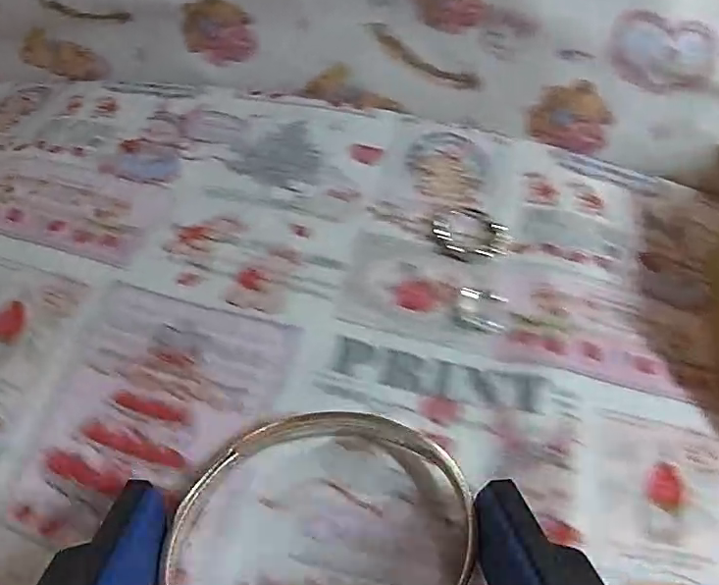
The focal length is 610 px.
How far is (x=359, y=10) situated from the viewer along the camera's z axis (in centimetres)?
18.7

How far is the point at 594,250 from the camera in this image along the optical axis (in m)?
0.17

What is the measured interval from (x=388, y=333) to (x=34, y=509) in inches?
3.82

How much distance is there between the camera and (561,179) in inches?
7.62

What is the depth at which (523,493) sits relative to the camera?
12.6 centimetres

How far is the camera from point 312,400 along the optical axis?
14.0 centimetres

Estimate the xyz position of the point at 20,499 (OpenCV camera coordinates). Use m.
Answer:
(-0.078, 0.047, 0.116)

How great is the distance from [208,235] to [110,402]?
0.06 meters

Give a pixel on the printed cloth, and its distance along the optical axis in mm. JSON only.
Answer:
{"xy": [144, 360], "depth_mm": 143}

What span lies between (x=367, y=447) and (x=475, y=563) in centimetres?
3.6

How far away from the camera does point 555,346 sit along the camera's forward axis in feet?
0.50

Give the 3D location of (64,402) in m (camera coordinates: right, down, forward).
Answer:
(-0.072, 0.026, 0.133)

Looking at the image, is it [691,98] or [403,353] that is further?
[691,98]

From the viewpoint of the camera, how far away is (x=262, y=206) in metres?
0.18

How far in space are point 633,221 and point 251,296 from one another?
126 mm

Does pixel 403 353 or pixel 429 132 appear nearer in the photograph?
pixel 403 353

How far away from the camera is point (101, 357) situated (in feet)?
0.47

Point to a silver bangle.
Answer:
(320,545)

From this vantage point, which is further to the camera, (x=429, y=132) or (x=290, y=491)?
(x=429, y=132)
